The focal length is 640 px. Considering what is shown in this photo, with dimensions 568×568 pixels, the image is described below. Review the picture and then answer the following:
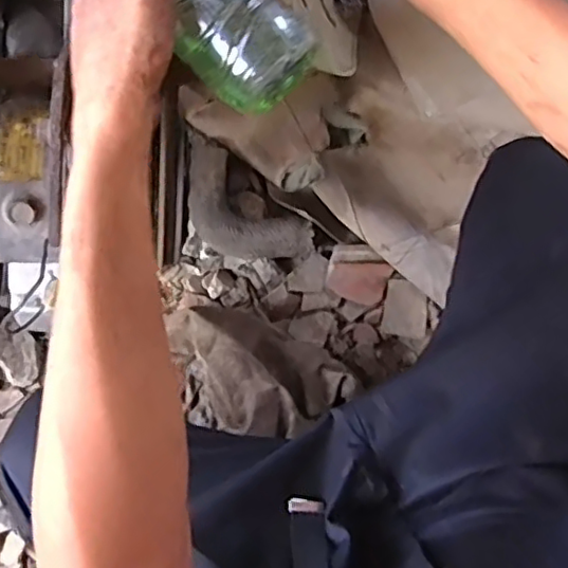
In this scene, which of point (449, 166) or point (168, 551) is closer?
point (168, 551)

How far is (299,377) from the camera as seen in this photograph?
2.558ft

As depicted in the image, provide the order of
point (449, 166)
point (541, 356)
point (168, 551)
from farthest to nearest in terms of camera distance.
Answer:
1. point (449, 166)
2. point (541, 356)
3. point (168, 551)

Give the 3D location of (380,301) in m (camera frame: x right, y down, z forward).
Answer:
(0.130, 0.019, 0.912)

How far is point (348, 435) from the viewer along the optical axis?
59.8cm

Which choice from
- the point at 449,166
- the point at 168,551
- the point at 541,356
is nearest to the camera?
the point at 168,551

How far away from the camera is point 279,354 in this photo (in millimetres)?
806

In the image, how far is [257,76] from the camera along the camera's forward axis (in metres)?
0.346

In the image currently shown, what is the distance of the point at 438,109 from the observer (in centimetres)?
86.2

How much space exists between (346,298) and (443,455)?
1.155ft

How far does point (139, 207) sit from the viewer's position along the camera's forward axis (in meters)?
0.333

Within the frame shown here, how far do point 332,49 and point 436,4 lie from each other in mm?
483

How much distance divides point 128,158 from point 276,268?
60.8 centimetres

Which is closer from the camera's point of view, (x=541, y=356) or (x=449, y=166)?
(x=541, y=356)

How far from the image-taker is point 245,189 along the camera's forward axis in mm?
947

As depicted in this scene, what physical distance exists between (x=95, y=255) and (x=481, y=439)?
0.397 meters

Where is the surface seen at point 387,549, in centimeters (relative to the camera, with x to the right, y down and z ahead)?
(8.5, 22.1, 58.7)

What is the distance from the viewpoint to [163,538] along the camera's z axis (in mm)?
319

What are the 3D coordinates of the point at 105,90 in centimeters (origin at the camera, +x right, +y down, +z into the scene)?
(-9.0, -9.8, 30.9)

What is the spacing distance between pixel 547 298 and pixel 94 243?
17.39 inches

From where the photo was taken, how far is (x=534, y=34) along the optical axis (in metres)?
0.362

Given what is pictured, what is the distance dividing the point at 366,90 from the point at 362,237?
24.6 cm
